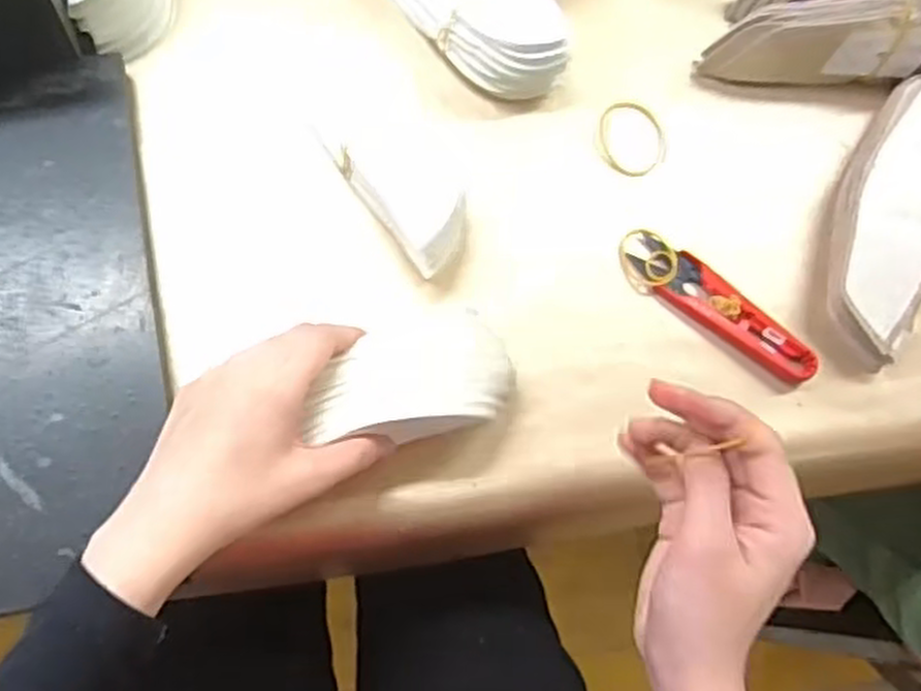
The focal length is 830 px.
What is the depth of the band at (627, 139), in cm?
49.3
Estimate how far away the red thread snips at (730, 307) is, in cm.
46.5
